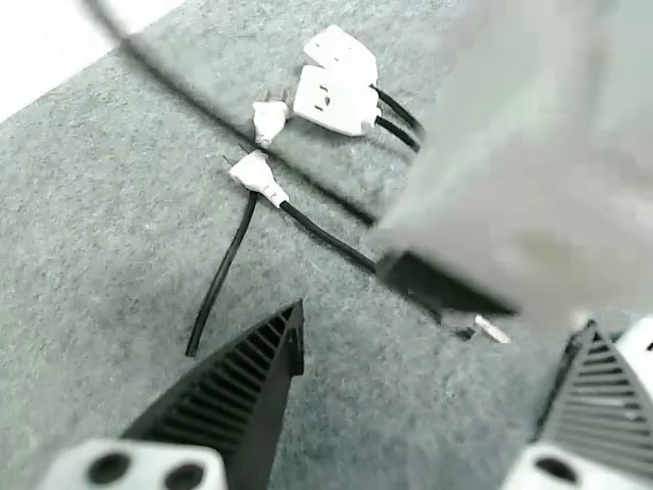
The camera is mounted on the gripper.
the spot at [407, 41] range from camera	31.7 centimeters
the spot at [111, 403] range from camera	24.3 centimeters
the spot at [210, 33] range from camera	38.4 centimeters
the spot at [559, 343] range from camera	20.2 centimeters
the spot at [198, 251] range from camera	27.6 centimeters
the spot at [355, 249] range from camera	24.8 centimeters
